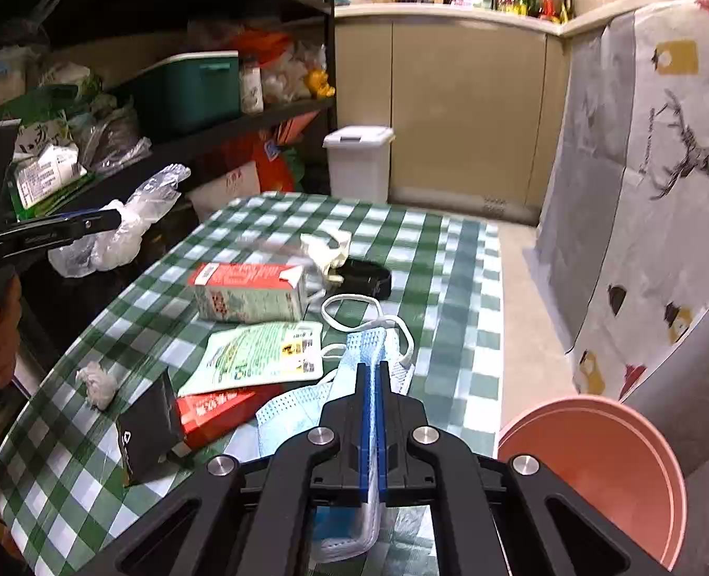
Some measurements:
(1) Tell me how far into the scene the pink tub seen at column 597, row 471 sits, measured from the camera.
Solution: about 256 mm
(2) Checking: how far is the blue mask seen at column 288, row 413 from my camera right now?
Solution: about 130 mm
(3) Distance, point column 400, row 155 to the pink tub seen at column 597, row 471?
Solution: about 1154 mm
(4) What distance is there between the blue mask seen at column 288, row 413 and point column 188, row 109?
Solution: about 592 mm
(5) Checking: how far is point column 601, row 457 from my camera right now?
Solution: about 252 mm
